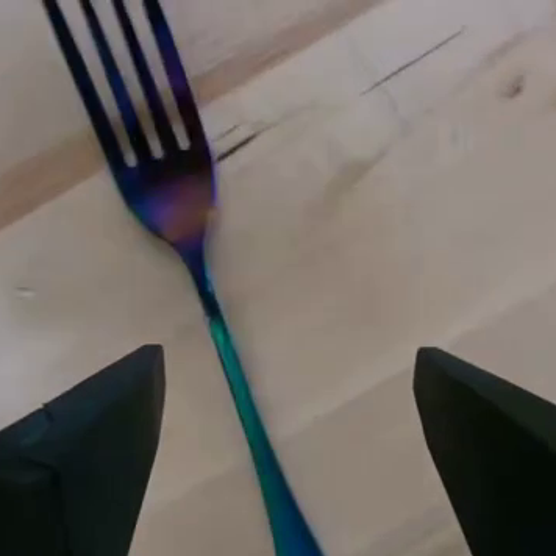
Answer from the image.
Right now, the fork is 5.7 cm from the gripper tips.
